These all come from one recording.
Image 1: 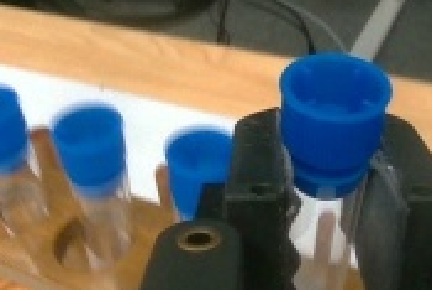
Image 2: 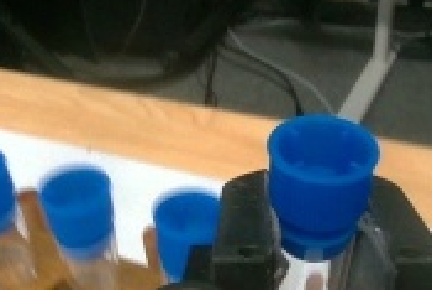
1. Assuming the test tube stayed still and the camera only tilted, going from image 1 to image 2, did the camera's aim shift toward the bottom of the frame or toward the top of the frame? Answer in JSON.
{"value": "toward the top of the frame"}
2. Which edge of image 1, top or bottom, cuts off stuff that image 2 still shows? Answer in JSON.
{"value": "top"}
